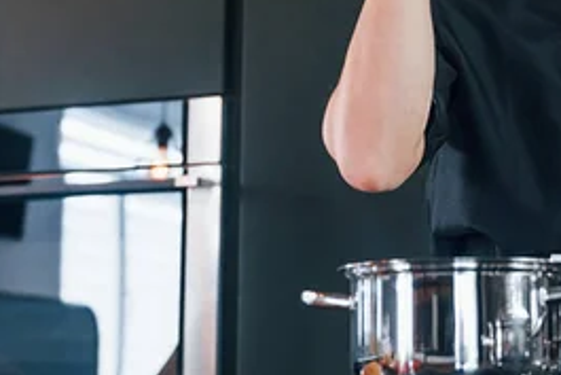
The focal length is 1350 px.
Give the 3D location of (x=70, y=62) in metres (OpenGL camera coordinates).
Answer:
(-0.36, 0.21, -2.33)

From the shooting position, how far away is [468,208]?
1.47 metres

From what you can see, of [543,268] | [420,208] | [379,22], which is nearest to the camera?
[543,268]

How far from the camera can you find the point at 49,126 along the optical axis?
2327 millimetres

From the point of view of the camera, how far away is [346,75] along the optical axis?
1.26 metres

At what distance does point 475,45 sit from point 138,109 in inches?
33.3

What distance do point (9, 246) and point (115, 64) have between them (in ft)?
1.20

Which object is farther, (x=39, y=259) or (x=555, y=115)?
(x=39, y=259)

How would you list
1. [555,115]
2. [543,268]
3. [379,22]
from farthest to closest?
[555,115] > [379,22] > [543,268]

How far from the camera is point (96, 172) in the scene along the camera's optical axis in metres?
2.27

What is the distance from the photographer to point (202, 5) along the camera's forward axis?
87.6 inches

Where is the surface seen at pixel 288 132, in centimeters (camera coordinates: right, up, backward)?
(1, 9, -214)

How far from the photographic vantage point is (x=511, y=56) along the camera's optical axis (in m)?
1.53

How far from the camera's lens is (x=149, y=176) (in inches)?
86.3

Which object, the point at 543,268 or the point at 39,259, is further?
the point at 39,259

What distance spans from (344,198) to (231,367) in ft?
1.04

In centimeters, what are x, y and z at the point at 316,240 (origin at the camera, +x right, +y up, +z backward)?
(6, -8, -211)

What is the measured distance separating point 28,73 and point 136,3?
24cm

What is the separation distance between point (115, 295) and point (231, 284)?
21 centimetres

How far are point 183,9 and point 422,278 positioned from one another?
4.85 ft

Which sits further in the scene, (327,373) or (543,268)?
(327,373)

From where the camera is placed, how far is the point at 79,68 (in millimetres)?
2320

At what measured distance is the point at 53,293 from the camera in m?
2.32
